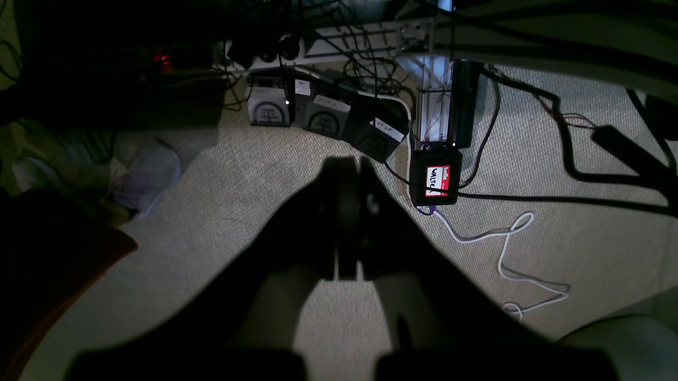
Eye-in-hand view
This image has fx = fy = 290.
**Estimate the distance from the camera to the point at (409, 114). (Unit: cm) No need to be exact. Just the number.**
67

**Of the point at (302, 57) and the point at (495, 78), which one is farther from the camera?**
point at (495, 78)

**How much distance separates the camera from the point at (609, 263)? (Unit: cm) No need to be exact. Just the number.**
90

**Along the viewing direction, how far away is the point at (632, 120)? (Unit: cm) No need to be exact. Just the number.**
71

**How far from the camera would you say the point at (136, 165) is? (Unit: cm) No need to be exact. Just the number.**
71

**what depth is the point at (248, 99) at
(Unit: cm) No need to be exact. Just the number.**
64

